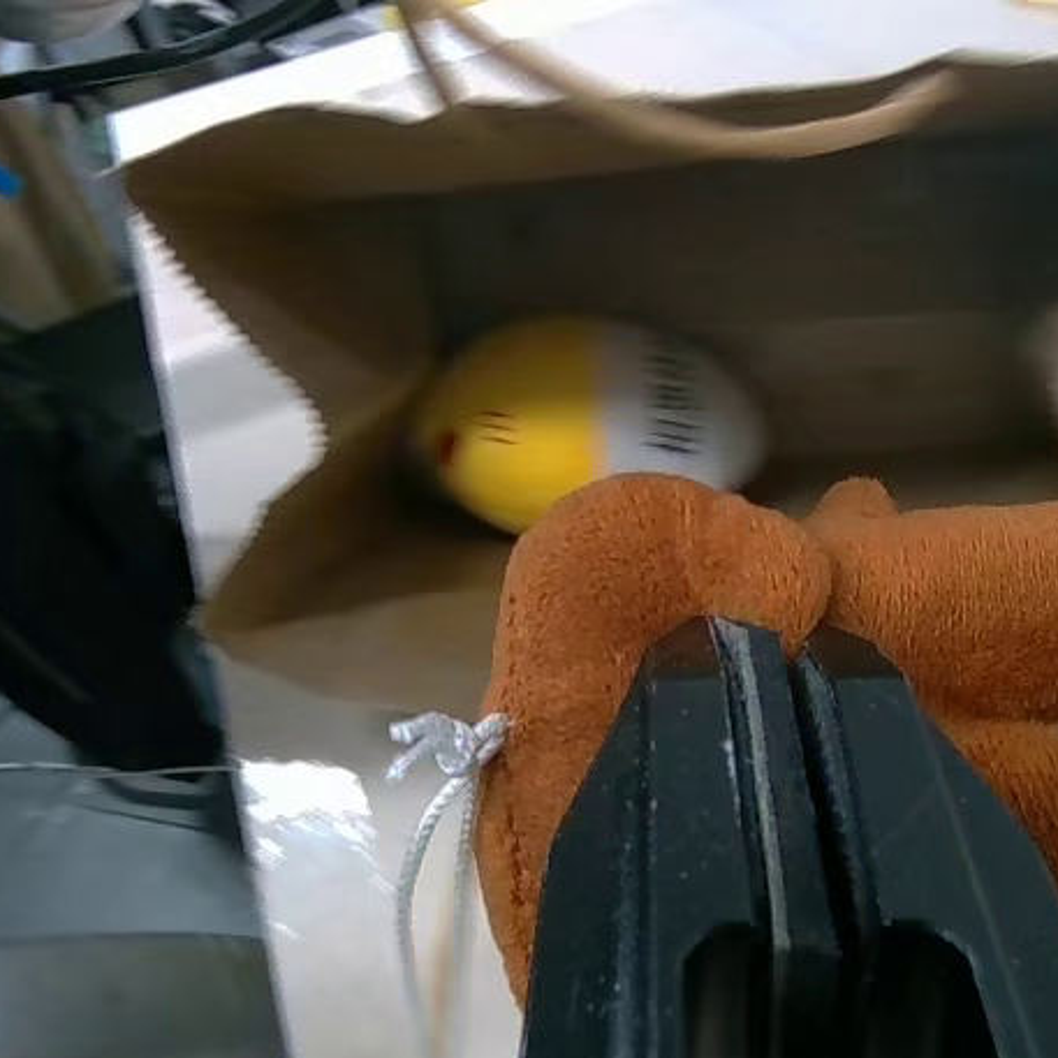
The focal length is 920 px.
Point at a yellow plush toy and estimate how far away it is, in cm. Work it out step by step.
Pixel: (561, 403)
Endpoints: (411, 449), (735, 382)
Apparent size = √((735 − 411)² + (449 − 382)²) = 331 px
Real size ≈ 8.4 cm
Distance = focal length × real size / apparent size = 920 × 8.4 / 331 = 23.3 cm
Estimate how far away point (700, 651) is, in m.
0.088
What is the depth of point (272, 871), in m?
0.212
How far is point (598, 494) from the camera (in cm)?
11.5
